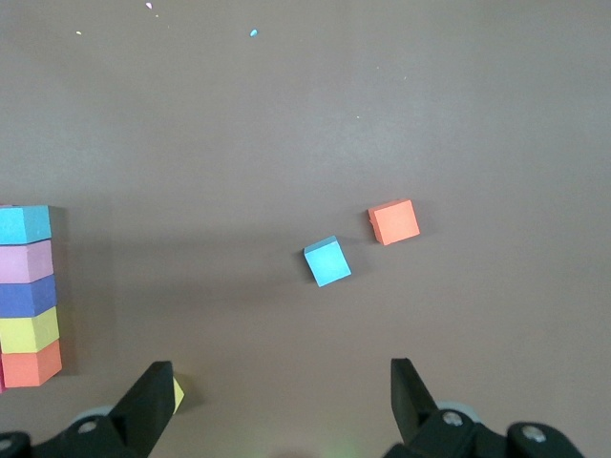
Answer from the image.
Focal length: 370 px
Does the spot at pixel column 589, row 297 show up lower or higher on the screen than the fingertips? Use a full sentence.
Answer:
The spot at pixel column 589, row 297 is higher in the image.
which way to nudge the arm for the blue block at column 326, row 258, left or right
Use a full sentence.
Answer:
With the gripper as reference, the blue block at column 326, row 258 sits to the right.
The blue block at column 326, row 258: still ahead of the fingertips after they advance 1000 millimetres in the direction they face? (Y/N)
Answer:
N
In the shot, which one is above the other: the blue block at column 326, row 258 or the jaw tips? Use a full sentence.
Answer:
In the shot, the blue block at column 326, row 258 is above the jaw tips.
